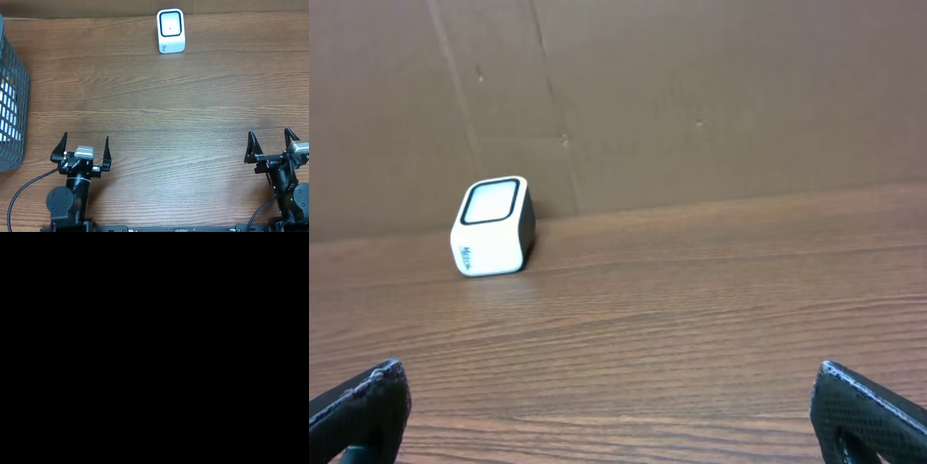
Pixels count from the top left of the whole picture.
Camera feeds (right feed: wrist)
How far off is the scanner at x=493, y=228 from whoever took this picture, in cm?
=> The scanner at x=493, y=228 has a depth from the camera of 51.4 cm.
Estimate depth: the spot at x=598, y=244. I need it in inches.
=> The estimated depth of the spot at x=598, y=244 from the camera is 22.2 in.
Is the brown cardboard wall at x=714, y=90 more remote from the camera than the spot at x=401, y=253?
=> no
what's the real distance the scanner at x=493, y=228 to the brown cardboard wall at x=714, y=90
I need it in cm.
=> The Euclidean distance from the scanner at x=493, y=228 to the brown cardboard wall at x=714, y=90 measures 34.2 cm.
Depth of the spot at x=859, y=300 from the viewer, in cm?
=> The camera sees the spot at x=859, y=300 at a depth of 38.1 cm.
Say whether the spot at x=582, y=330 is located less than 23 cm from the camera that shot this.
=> no
